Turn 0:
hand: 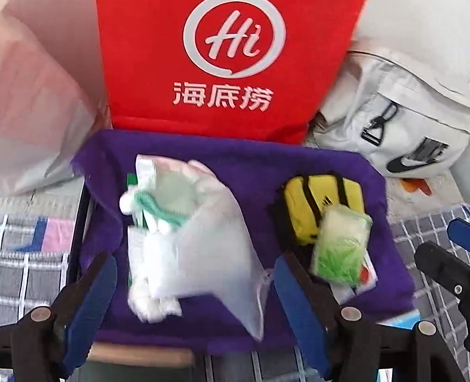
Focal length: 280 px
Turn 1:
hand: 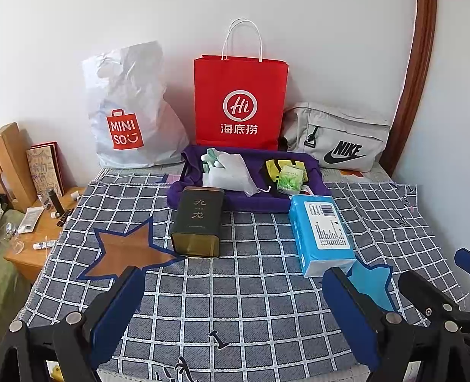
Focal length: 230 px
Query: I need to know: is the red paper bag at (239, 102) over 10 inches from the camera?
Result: yes
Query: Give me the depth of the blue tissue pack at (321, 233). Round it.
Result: 15 inches
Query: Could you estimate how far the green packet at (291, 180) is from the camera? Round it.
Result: 21 inches
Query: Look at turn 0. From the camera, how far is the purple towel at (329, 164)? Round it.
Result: 13 inches
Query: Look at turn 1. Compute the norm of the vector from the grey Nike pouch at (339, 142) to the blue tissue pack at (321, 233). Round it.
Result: 14 inches
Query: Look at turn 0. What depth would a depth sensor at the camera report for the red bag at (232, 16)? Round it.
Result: 8 inches
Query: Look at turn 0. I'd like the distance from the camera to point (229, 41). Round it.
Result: 8 inches
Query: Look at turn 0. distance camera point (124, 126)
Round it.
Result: 11 inches
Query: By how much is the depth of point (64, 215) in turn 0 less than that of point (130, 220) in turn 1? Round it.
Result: 8 inches
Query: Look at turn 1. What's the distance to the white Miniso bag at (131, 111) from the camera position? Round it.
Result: 18 inches
